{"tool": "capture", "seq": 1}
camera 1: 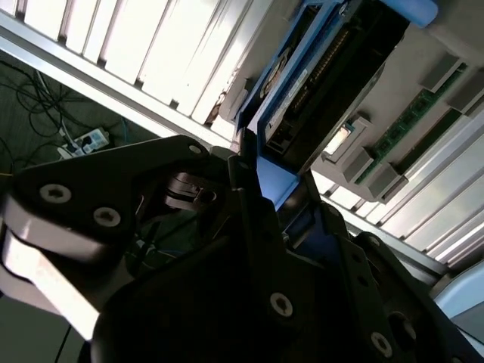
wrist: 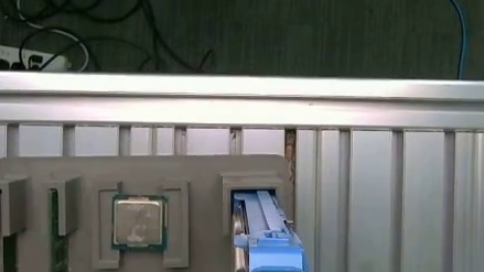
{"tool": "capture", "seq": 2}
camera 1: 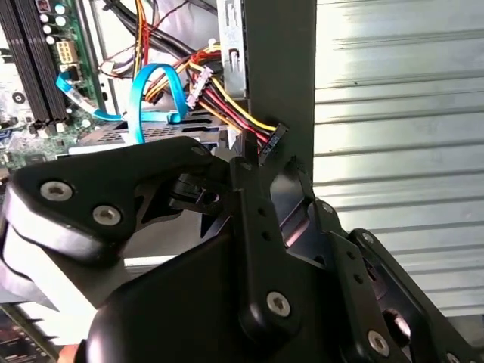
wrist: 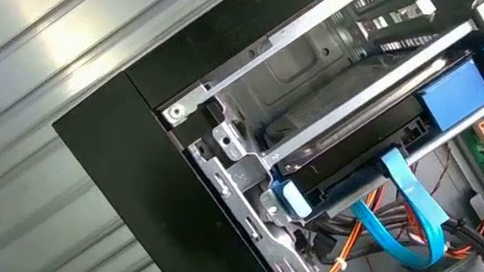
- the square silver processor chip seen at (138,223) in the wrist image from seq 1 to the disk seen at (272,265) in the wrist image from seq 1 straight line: 17.8 centimeters
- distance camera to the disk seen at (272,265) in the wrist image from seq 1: 13.7 centimeters
